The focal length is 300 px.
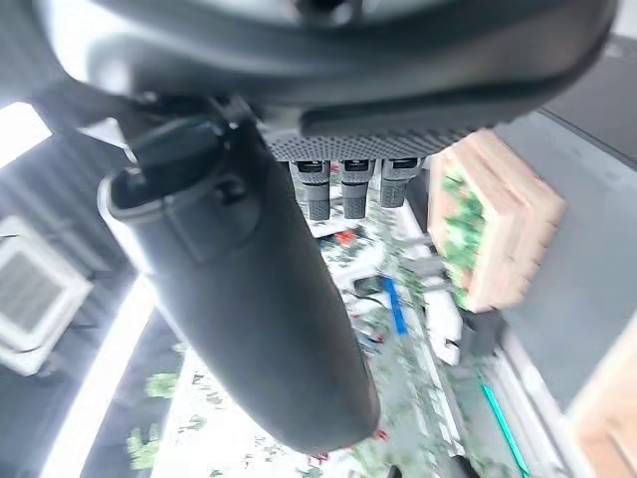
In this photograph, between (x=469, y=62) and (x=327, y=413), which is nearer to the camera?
(x=469, y=62)

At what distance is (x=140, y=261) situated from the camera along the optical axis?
6.1 cm

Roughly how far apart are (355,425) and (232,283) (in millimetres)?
64

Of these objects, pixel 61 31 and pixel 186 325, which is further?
pixel 186 325

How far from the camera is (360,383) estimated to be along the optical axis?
90mm

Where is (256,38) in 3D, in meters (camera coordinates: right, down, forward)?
(-0.008, -0.029, 0.042)

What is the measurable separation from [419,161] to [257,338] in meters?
0.109

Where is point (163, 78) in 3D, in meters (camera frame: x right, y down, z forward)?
(-0.024, -0.027, 0.047)

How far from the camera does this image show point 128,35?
0.137 feet

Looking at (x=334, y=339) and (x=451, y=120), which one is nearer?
(x=451, y=120)

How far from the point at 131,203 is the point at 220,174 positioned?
0.016 meters

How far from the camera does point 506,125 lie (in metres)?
0.734

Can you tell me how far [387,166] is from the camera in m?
0.147

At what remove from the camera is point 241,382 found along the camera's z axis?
0.073 m

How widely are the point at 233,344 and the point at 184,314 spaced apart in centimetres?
1.2

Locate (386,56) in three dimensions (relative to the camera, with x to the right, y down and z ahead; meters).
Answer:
(0.011, -0.029, 0.046)

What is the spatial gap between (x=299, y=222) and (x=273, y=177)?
0.013 m

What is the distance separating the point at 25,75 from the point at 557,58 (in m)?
0.090

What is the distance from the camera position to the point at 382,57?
46 mm

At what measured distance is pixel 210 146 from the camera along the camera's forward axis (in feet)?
0.174

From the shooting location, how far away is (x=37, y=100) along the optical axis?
54mm
